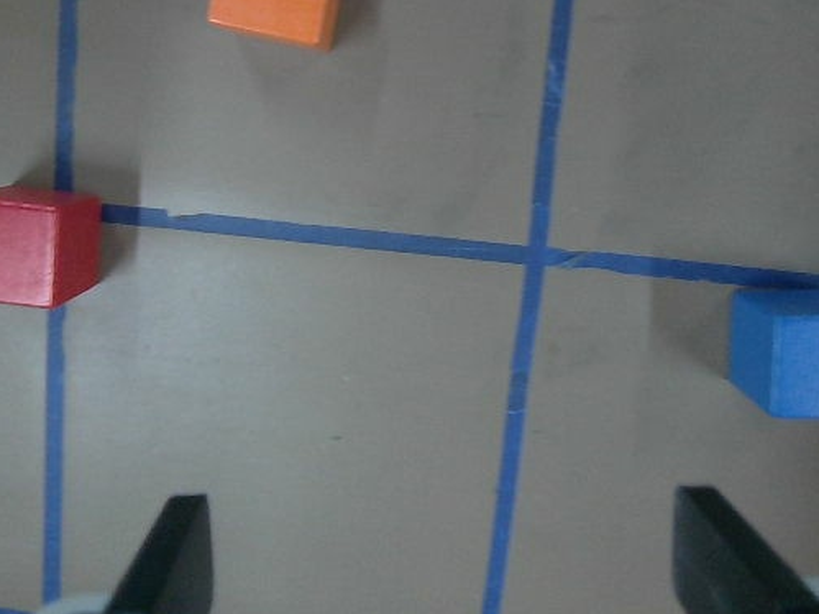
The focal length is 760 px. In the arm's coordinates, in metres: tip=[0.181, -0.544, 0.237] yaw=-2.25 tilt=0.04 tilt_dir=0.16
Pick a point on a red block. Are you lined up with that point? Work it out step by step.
Red block: at (25, 242)
Spot straight below the gripper: (417, 304)
Error right in the image ≈ -0.178 m
Error up in the image ≈ 0.041 m
Image right, in the arm's axes = (cos(yaw), sin(yaw)) = (cos(-2.25), sin(-2.25)) = (-0.628, -0.778)
Image up, in the arm's axes = (-sin(yaw), cos(yaw)) = (0.778, -0.628)
Move = error right × image right + error up × image up = -0.178 × (-0.628, -0.778) + 0.041 × (0.778, -0.628) = (0.144, 0.113) m
New position = tip + move = (0.181, -0.544) + (0.144, 0.113) = (0.325, -0.431) m
Distance to move = √(0.144² + 0.113²) = 0.183 m
Lined up (within 0.02 m)? 0.183 ≥ 0.02, so no
